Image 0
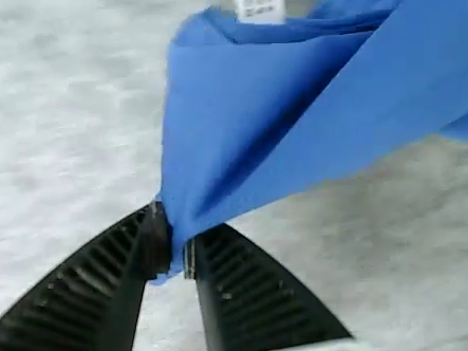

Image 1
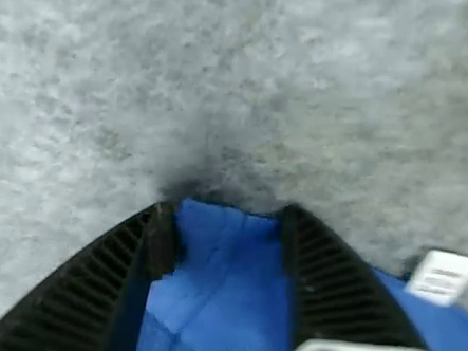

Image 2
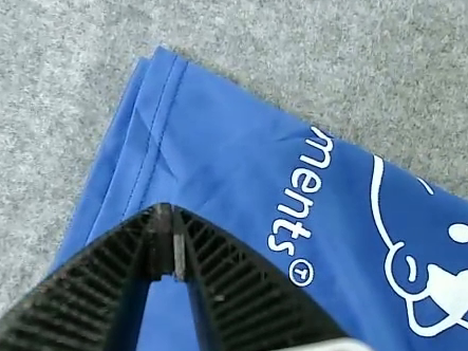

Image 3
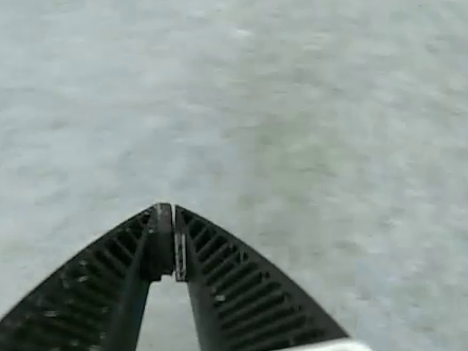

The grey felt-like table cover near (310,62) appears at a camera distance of 37.4 cm.
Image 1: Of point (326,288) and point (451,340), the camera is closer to point (326,288).
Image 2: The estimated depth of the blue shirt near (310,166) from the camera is 22.8 cm.
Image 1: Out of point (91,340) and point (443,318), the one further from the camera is point (443,318).
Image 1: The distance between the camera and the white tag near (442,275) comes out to 14.0 cm.
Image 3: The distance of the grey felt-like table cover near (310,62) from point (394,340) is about 20.4 cm.
